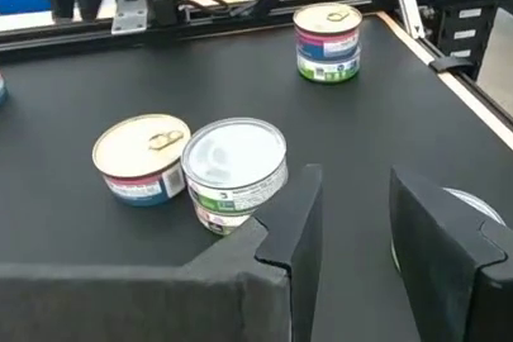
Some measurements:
1. If we only count the gripper's forward direction, how far is the gold-topped tin seen at (141,155) from the fingertips? Use a full sentence.
The gripper's remaining advance to be level with the gold-topped tin seen at (141,155) is 9.2 in.
2. Tell me whether the gold-topped tin seen at (141,155) is left or right of the end effector. Use a full sentence.
Relative to the gripper, the gold-topped tin seen at (141,155) is on the left.
